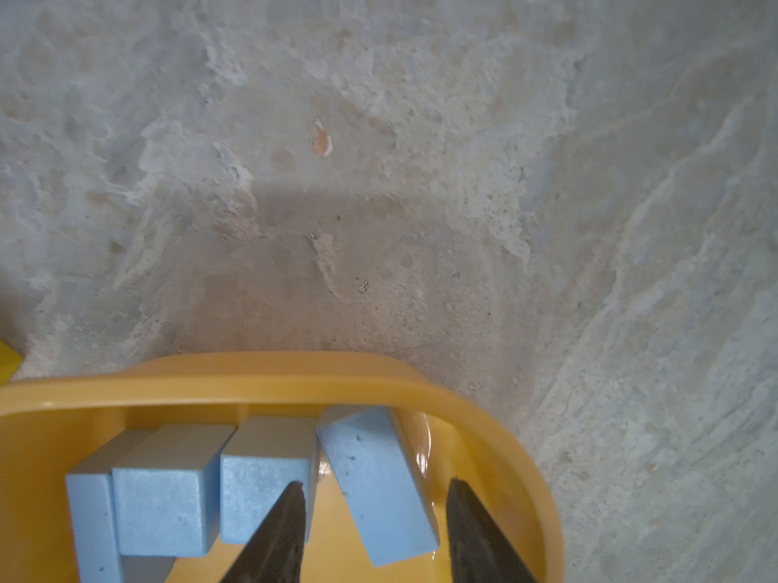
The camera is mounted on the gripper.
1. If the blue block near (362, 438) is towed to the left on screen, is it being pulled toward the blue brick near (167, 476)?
yes
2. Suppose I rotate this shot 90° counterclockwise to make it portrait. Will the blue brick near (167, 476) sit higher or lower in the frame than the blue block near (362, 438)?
lower
